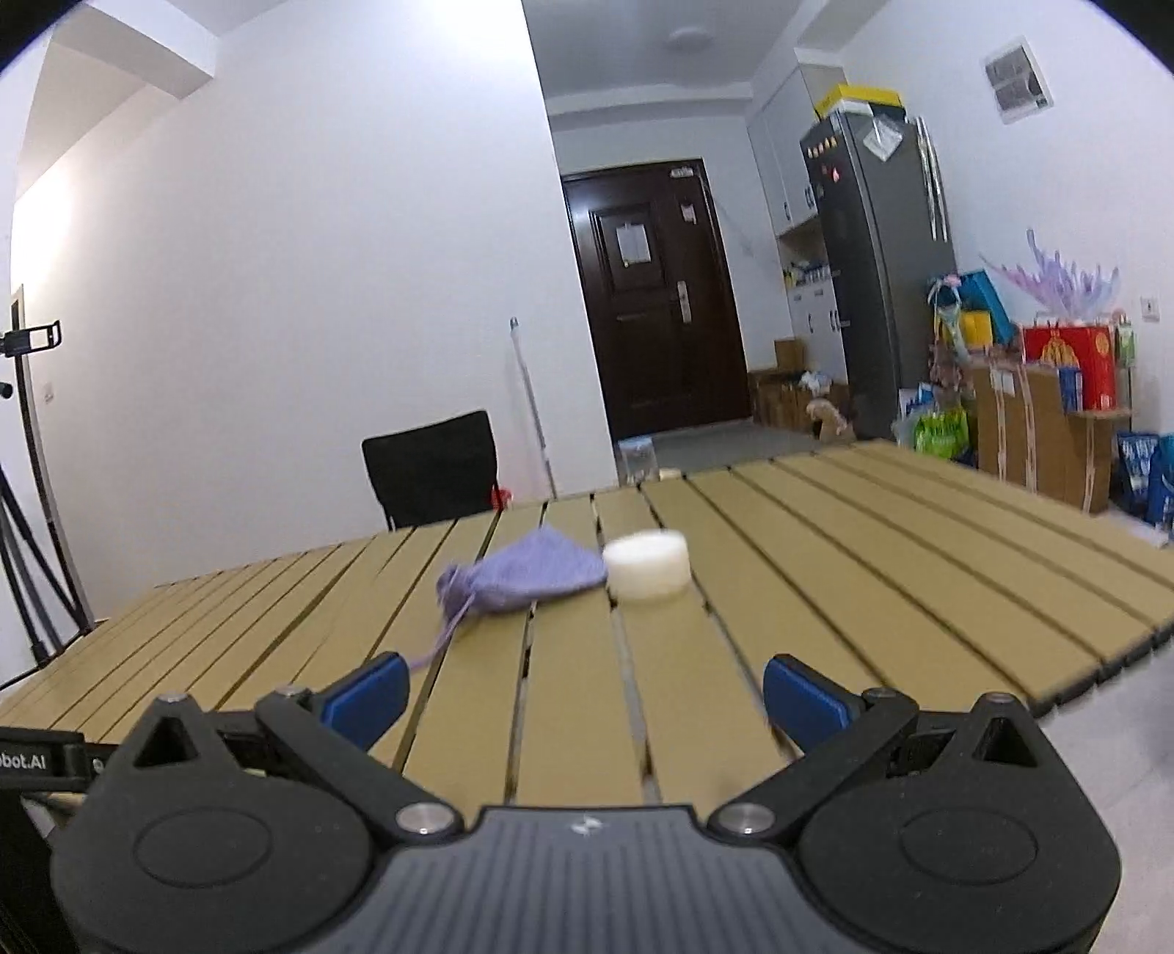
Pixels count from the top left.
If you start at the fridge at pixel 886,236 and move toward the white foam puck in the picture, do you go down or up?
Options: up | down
down

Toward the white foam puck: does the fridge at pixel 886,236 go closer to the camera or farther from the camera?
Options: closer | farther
closer

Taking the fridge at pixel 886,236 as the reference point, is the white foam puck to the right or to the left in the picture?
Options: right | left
left

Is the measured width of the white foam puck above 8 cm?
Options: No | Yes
No

